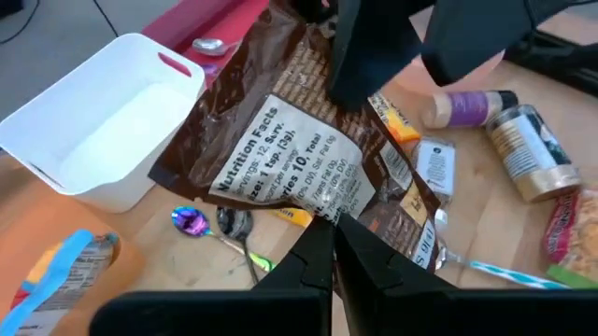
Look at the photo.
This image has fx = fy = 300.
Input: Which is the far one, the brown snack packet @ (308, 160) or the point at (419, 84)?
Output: The point at (419, 84) sits farther back.
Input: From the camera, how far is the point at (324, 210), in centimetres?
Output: The depth is 9.4 centimetres.
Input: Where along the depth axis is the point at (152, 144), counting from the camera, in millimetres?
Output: 396 millimetres or so.
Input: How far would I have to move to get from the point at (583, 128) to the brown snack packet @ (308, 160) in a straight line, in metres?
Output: I'd say 0.517 metres.
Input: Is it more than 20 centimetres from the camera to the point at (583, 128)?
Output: yep
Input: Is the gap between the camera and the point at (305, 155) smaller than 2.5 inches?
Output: nope
